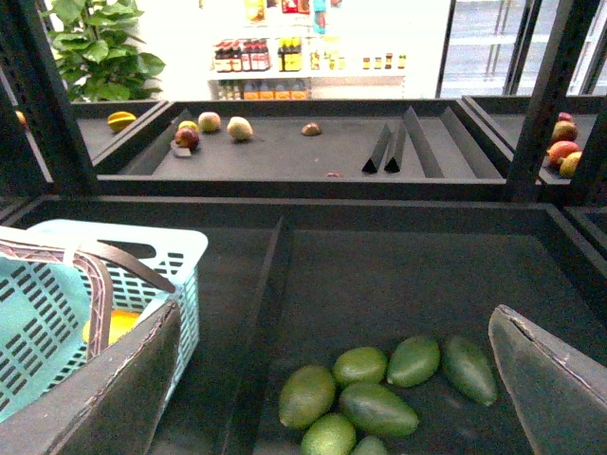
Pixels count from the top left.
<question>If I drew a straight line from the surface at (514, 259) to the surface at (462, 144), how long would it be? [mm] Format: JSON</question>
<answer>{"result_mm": 551}</answer>
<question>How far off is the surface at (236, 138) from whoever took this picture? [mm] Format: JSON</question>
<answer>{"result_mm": 1363}</answer>
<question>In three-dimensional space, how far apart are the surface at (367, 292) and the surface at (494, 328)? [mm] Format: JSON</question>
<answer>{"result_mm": 604}</answer>
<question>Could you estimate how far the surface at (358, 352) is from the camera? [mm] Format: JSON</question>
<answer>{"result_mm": 535}</answer>
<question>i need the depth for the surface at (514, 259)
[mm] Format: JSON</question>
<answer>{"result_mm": 765}</answer>
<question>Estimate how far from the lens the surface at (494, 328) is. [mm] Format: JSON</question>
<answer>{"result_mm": 100}</answer>
